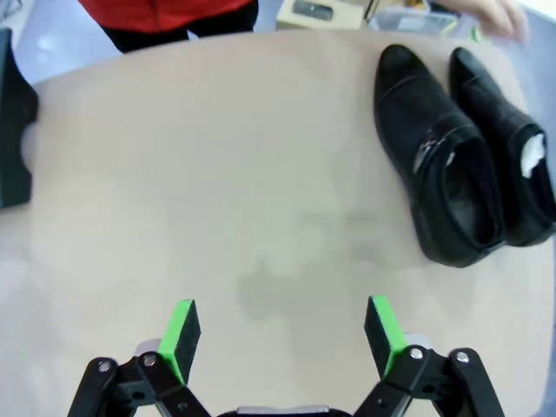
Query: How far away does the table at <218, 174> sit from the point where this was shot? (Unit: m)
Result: 0.341
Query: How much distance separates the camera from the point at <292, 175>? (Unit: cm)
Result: 34.2
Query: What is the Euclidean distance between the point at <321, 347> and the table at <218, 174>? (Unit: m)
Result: 0.221
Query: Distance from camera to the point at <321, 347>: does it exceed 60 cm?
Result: no
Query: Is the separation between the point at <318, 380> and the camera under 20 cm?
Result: no
